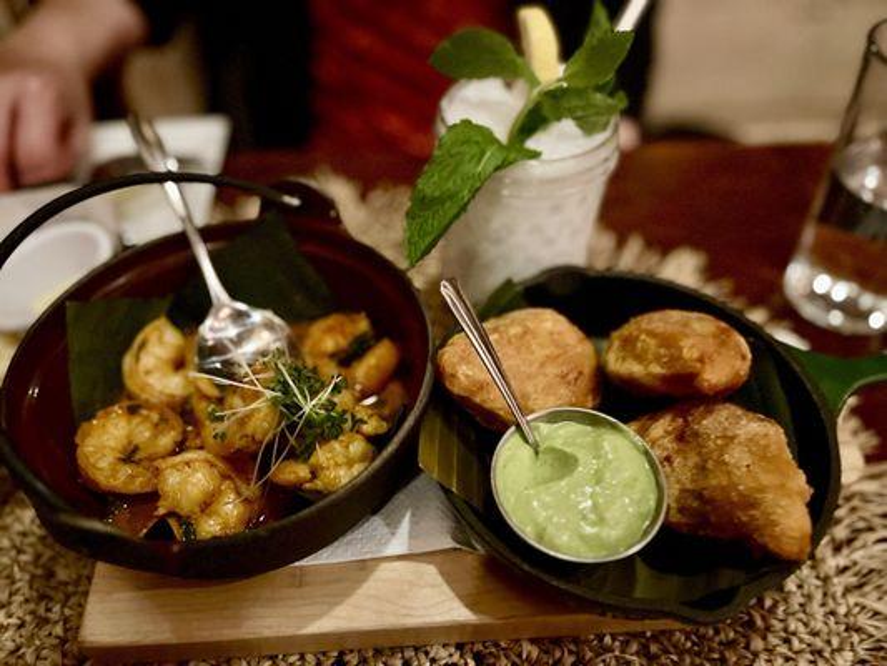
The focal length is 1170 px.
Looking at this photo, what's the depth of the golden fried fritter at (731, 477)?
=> I'd say 441 millimeters.
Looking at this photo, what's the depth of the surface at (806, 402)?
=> I'd say 476 millimeters.
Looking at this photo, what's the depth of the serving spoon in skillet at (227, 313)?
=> I'd say 511 millimeters.
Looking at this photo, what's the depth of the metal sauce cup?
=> I'd say 467 millimeters.
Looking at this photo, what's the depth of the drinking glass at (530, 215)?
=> I'd say 529 millimeters.
